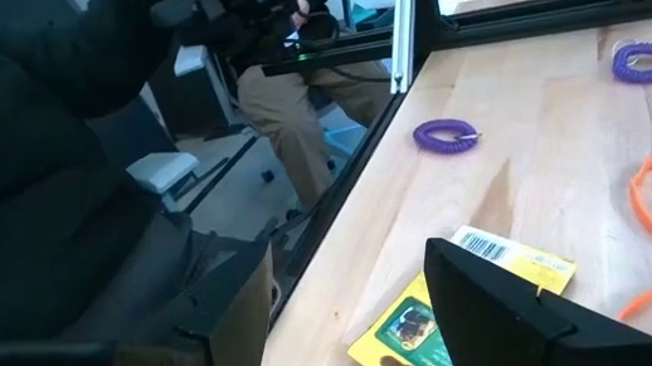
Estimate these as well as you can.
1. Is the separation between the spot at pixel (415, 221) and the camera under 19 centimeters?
no
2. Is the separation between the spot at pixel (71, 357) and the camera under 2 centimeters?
no
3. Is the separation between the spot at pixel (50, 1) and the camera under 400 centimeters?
yes
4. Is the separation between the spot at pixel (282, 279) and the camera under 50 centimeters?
yes
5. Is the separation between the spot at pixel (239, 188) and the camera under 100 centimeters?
no
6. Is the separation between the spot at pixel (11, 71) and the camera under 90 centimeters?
yes
